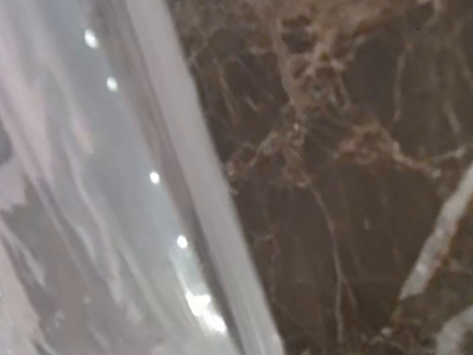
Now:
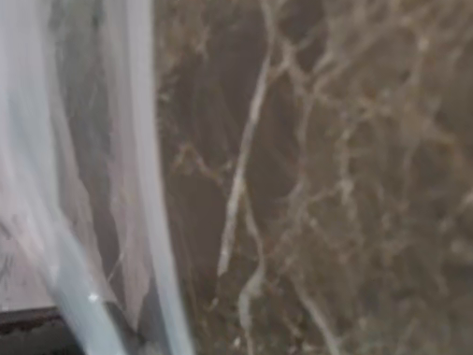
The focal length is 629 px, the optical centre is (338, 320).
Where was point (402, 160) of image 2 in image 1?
out of view
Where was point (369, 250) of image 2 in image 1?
out of view
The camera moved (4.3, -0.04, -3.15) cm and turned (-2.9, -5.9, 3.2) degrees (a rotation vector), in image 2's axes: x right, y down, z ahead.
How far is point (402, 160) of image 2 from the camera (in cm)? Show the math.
Same point in image 1: out of view, so can't triangulate
Depth by eye ≈ 7.7 cm
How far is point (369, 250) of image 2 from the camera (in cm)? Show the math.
Same point in image 1: out of view, so can't triangulate
Depth by eye ≈ 8.6 cm
